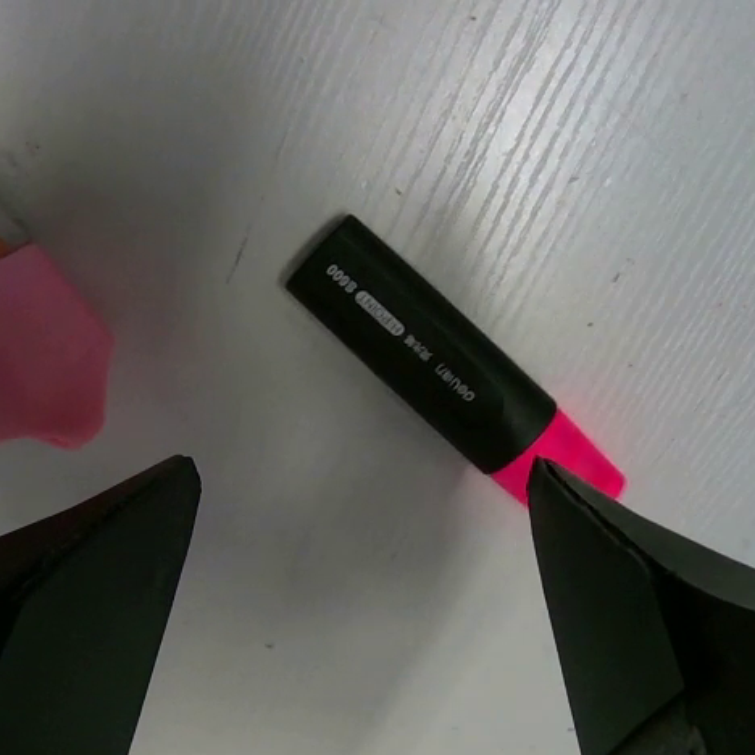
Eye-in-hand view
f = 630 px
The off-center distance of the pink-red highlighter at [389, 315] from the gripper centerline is 7 mm right.
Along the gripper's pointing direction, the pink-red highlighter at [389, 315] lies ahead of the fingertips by 30 mm.
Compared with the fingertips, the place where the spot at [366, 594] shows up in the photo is lower.
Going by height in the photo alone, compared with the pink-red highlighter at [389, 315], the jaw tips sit lower.
